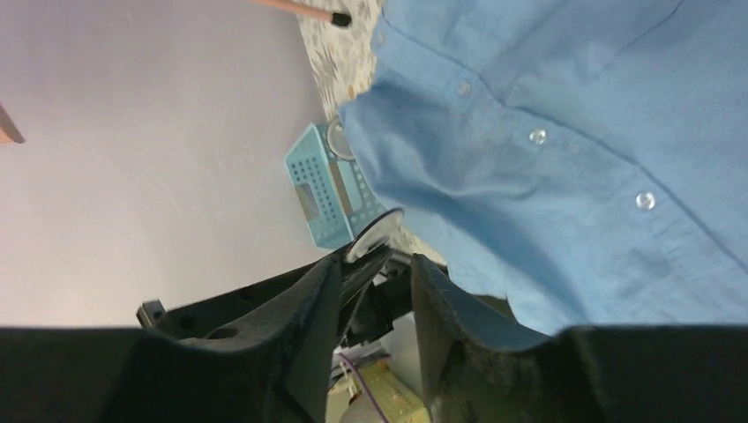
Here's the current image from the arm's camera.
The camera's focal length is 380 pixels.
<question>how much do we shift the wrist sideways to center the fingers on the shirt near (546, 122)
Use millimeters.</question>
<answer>right by 117</answer>
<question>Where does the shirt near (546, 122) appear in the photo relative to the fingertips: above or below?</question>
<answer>above</answer>
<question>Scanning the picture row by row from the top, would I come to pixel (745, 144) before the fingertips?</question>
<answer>yes</answer>
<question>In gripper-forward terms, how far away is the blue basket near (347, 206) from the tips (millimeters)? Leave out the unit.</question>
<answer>291</answer>
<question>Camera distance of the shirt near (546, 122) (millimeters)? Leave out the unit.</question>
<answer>262</answer>
